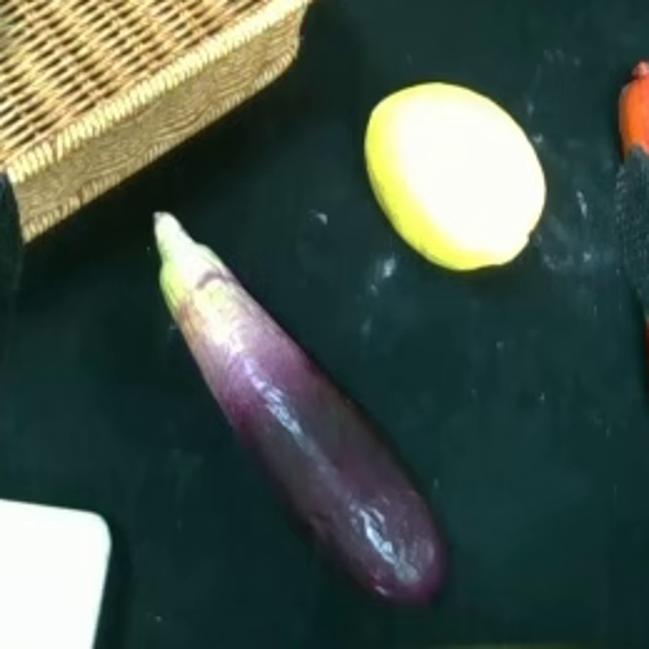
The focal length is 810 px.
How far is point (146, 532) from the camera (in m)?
0.302
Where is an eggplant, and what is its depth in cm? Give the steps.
Pixel: (298, 420)
Opposite edges: (155, 237), (430, 595)
Span in the image = √((430 − 155)² + (595 − 237)²) = 451 px
Real span ≈ 16.8 cm
Distance from the camera = focal length × real span ÷ span in the image = 810 × 16.8 ÷ 451 = 30.2 cm
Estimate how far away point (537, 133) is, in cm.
38.3
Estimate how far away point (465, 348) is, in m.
0.344
